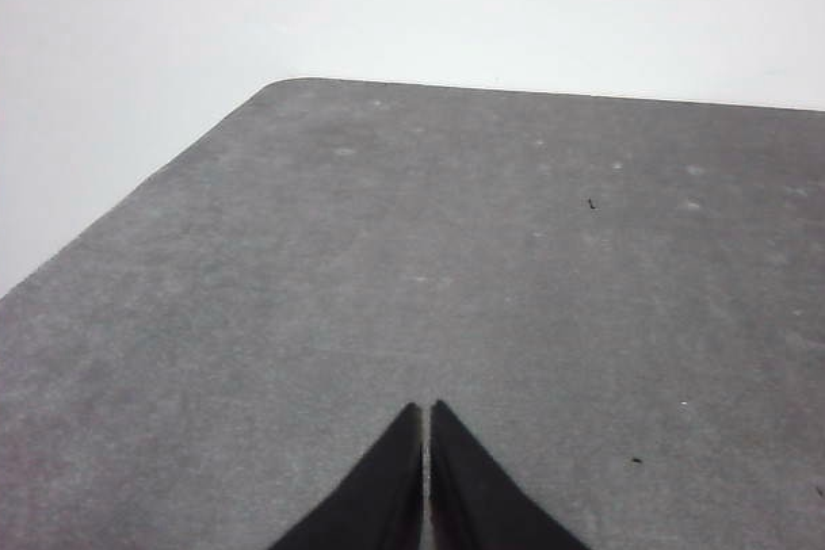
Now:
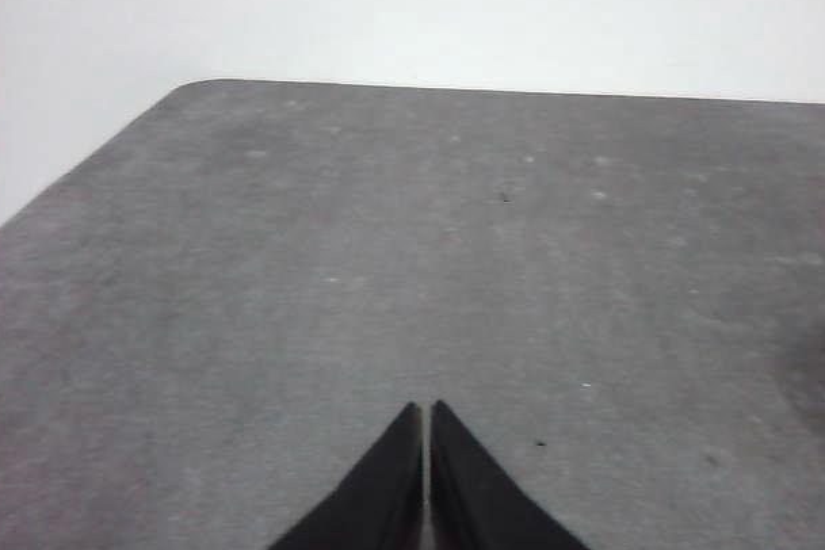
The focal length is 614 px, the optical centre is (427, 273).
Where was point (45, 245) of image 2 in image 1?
[149, 231]
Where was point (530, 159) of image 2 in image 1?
[618, 166]
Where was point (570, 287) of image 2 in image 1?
[664, 300]
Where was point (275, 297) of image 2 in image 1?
[365, 293]
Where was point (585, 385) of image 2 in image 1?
[683, 403]
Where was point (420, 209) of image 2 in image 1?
[506, 212]
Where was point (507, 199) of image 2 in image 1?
[594, 206]
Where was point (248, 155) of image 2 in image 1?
[336, 152]
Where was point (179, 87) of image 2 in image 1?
[270, 84]
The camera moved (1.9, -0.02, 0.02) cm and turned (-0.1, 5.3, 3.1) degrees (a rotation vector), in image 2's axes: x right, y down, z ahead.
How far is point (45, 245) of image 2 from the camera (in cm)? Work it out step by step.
Same point in image 1: (149, 231)
Lens distortion: small
Without the rotation = (149, 231) rotated by (0.1, -5.3, -3.1) degrees = (75, 245)
Disparity in x = 75 - 45 = 30 px
Pixels from centre = 75 - 427 = -352 px
Depth = (focal length * move right - pixels from centre * move ahead) / disparity = (614 * 1.9 - (-352) * 0.02) / 30 = (1166.6 - (-7.04)) / 30 = 1173.64 / 30 = 39.1 cm
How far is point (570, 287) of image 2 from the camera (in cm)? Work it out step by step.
Same point in image 1: (664, 300)
Lens distortion: small
Without the rotation = (664, 300) rotated by (0.1, -5.3, -3.1) degrees = (602, 287)
Disparity in x = 602 - 570 = 32 px
Pixels from centre = 602 - 427 = 175 px
Depth = (focal length * move right - pixels from centre * move ahead) / disparity = (614 * 1.9 - 175 * 0.02) / 32 = (1166.6 - 3.5) / 32 = 1163.1 / 32 = 36.3 cm
